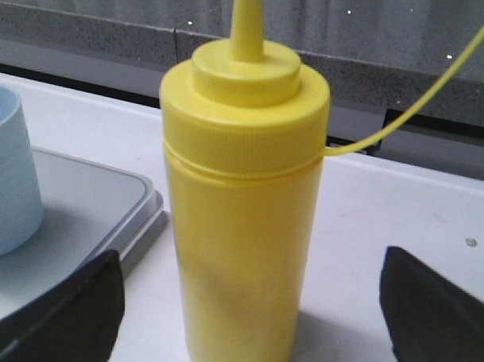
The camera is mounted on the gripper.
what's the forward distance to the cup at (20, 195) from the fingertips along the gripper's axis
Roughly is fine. 10 centimetres.
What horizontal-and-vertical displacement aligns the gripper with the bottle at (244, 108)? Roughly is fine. Left by 1 centimetre; up by 5 centimetres.
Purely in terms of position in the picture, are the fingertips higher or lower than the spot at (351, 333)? The fingertips are higher in the picture.
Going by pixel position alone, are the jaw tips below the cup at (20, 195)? Yes.
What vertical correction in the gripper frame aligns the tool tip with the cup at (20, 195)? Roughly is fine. The gripper should go 2 centimetres down.
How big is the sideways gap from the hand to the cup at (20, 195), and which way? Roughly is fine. Left by 13 centimetres.
